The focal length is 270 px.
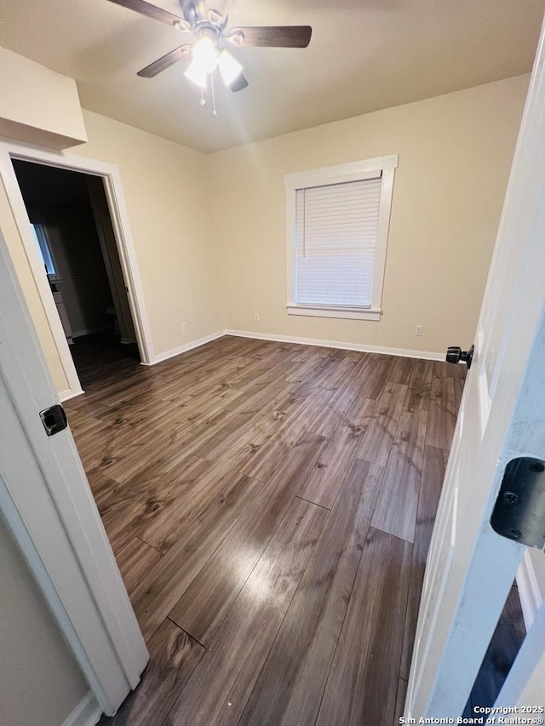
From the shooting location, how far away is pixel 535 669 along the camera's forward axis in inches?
10.7

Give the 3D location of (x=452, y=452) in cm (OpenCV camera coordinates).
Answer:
(63, 31, 96)

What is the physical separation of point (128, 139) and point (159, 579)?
3848 mm

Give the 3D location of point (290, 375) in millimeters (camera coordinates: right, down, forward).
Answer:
(201, 140, 3000)

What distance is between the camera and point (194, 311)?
400 cm

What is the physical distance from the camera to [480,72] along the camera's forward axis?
2.21 meters

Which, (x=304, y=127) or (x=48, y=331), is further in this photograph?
(x=304, y=127)

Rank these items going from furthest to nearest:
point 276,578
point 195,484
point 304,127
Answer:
1. point 304,127
2. point 195,484
3. point 276,578

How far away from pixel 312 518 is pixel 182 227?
373cm

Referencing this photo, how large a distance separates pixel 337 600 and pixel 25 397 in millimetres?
1217

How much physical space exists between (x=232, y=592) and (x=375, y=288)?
3188mm

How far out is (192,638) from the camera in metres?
0.94

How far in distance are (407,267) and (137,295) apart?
3.14 metres

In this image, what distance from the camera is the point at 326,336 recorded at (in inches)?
150

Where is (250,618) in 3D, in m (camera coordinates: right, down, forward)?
(-0.08, 0.93, 0.99)

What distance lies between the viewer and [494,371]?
0.39 metres

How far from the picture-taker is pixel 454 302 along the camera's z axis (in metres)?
2.98

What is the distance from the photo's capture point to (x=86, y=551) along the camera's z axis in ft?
2.08

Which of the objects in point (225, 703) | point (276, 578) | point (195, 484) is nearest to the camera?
point (225, 703)

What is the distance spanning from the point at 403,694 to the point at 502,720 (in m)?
0.74

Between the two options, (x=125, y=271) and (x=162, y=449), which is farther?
(x=125, y=271)

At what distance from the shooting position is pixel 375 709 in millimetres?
791
